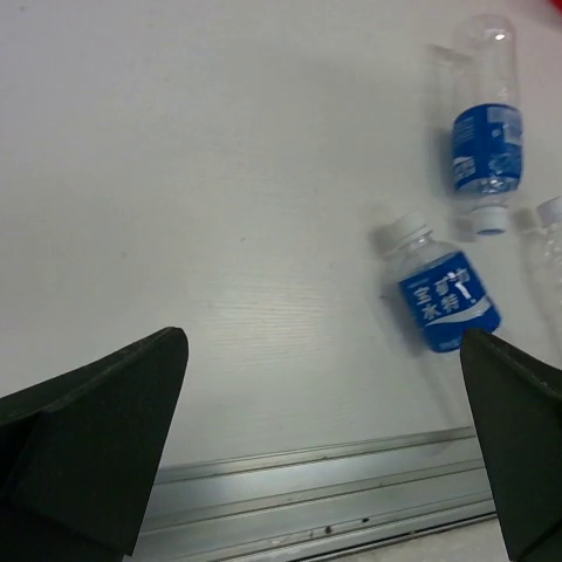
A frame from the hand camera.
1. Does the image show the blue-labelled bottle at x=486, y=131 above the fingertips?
Yes
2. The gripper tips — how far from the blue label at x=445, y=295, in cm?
22.0 centimetres
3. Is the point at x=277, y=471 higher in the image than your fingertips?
No
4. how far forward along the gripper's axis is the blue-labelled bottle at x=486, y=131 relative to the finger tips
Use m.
0.282 metres
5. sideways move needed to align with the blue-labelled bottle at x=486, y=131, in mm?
Right 136 millimetres
